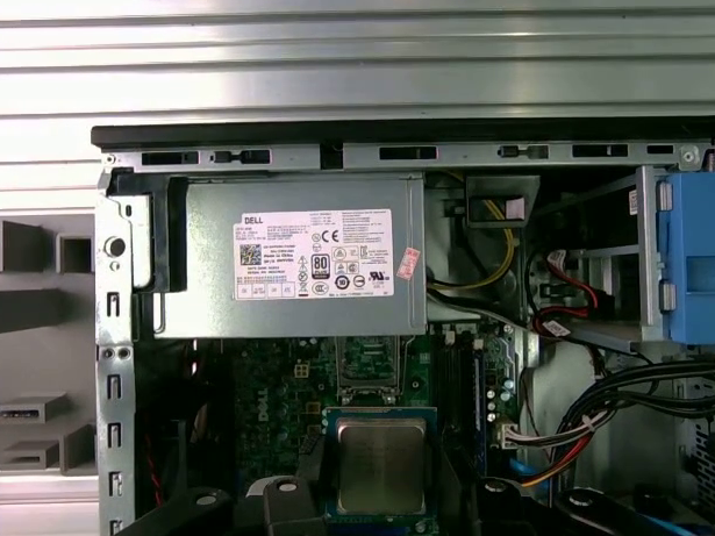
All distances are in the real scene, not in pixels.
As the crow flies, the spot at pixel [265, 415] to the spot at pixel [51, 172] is two hundred seventy-two millimetres.
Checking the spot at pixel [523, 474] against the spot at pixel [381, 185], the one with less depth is the spot at pixel [381, 185].
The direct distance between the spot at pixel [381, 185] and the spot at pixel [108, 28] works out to three hundred eighteen millimetres.
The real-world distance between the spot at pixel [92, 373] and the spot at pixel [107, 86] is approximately two hundred forty-one millimetres.
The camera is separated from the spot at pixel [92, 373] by three hundred seventy-four millimetres.
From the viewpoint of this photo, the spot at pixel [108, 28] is three hundred eighty-five millimetres away.
